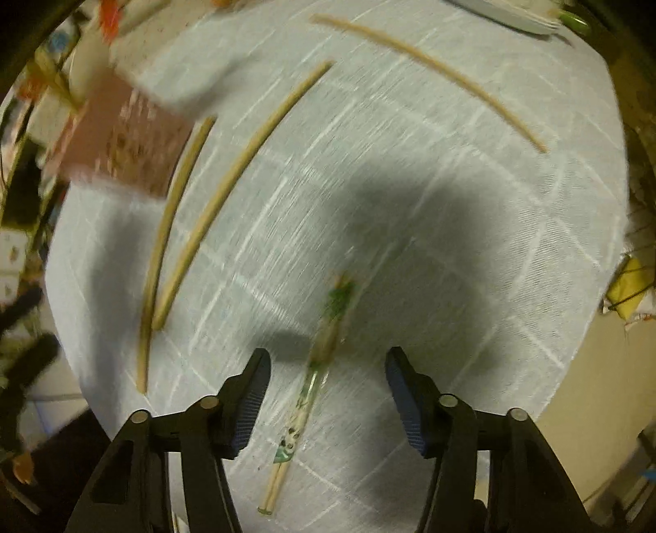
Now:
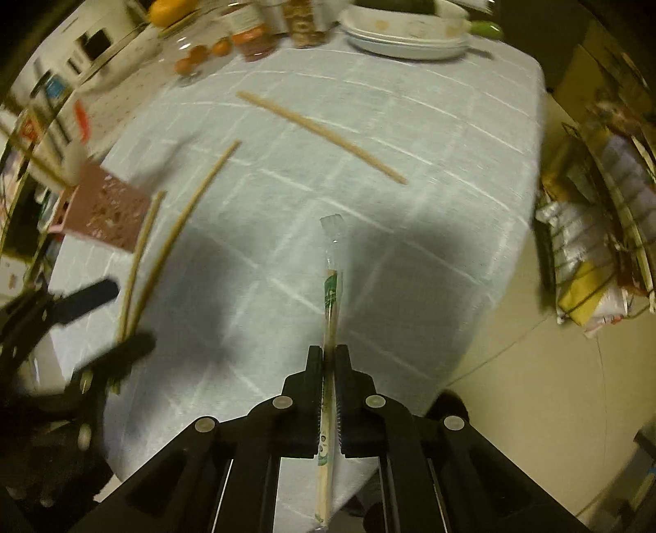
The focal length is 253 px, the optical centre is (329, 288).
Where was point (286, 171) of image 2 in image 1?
[411, 105]
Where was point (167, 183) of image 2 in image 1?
[217, 107]
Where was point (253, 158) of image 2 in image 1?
[358, 83]
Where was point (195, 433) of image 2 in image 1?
on the gripper
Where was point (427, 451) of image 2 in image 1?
on the gripper
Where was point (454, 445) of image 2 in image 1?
on the gripper
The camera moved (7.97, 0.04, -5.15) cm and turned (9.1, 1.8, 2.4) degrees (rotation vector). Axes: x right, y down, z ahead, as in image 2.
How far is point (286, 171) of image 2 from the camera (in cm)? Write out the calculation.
Match in image 1: (411, 105)
Lens distortion: too large to triangulate
Estimated depth ≈ 19.5 cm
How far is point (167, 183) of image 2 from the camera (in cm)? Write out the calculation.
Match in image 1: (217, 107)
Lens distortion: too large to triangulate
Estimated depth ≈ 22.3 cm
